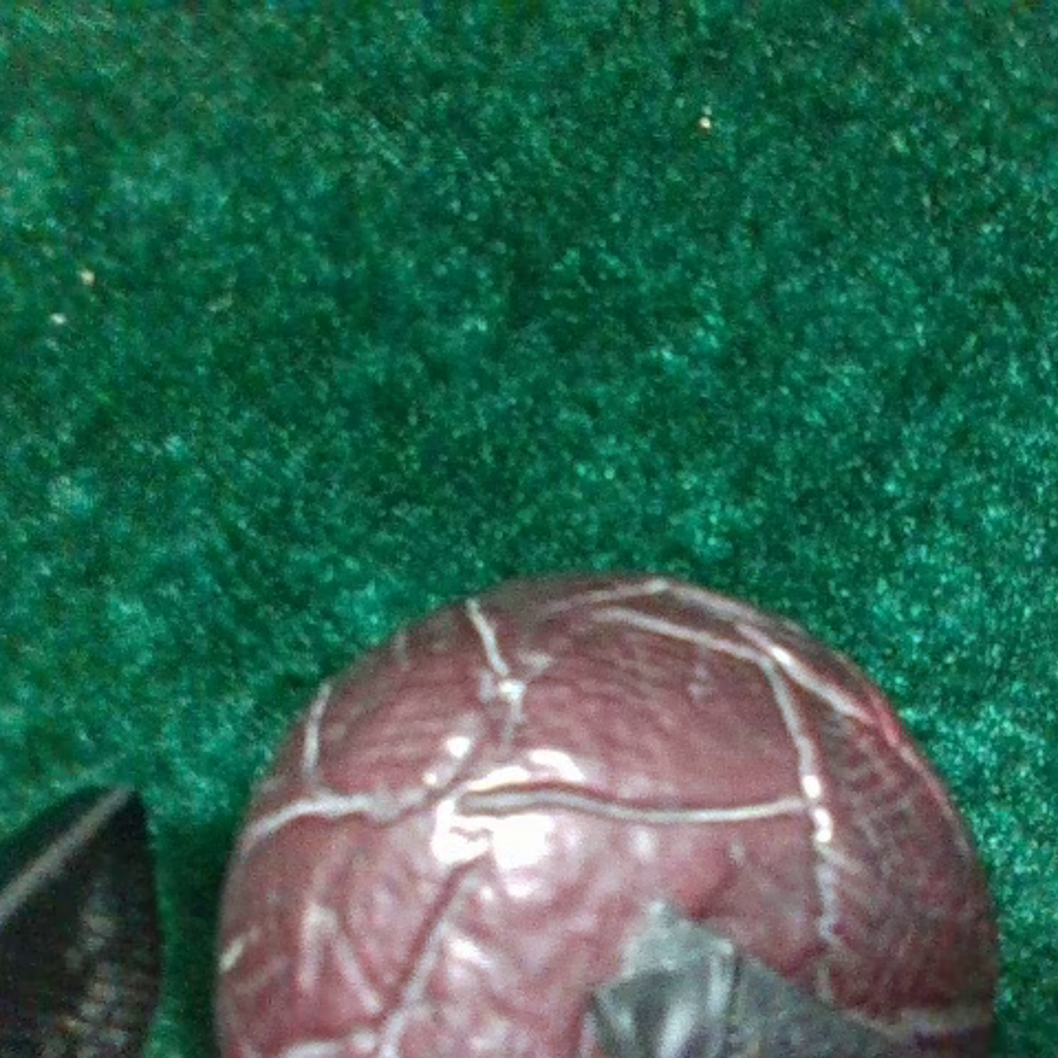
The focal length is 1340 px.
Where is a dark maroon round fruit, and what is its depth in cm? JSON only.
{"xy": [567, 754], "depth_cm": 8.8}
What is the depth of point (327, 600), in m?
0.136
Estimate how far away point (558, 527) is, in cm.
13.6
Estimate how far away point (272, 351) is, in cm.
13.3
